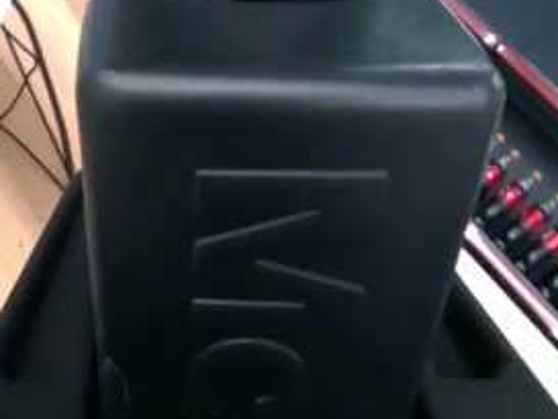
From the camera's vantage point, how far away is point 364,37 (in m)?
0.061

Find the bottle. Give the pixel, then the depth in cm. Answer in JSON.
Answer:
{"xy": [287, 248], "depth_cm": 6.4}

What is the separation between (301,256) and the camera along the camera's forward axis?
0.064 m

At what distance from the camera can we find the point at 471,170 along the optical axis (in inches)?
2.44

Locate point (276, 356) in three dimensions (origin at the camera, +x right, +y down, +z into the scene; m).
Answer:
(-0.001, 0.016, 0.071)

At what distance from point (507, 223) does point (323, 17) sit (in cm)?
198.7

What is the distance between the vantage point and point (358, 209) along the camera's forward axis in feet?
0.204

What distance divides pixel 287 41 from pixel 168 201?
0.058ft

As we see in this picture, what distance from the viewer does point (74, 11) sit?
53.9 cm

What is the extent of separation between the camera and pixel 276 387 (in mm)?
73

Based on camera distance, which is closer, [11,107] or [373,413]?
[373,413]

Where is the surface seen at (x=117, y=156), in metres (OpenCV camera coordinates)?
(-0.014, -0.005, 0.057)

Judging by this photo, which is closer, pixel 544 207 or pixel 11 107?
pixel 11 107

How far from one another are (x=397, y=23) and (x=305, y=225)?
2.1 centimetres

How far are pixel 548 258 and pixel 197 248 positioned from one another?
1.992m

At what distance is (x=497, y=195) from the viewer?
200.2 cm

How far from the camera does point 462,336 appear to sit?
0.308 feet

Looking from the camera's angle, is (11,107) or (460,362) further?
(11,107)
